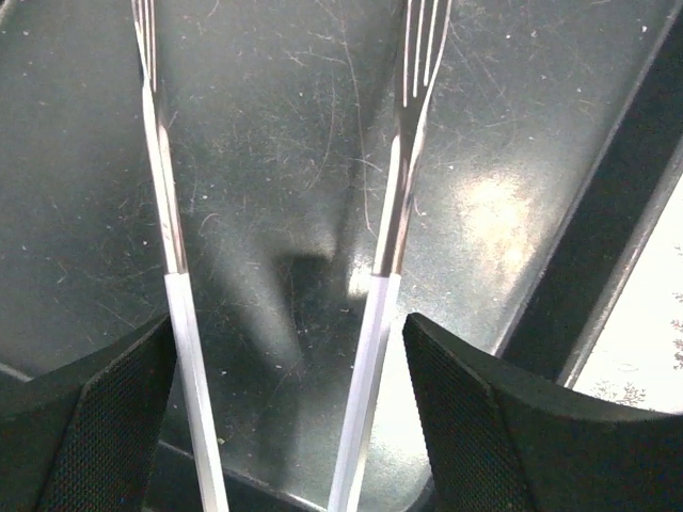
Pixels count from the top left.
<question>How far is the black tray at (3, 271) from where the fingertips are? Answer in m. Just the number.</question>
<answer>0.098</answer>
